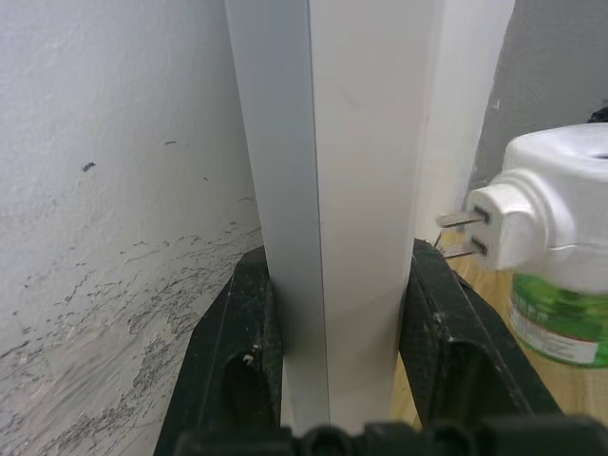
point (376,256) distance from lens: 0.07 meters.
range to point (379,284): 0.07 meters.
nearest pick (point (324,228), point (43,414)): Point (324,228).
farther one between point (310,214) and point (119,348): Point (119,348).
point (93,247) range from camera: 0.10 meters.
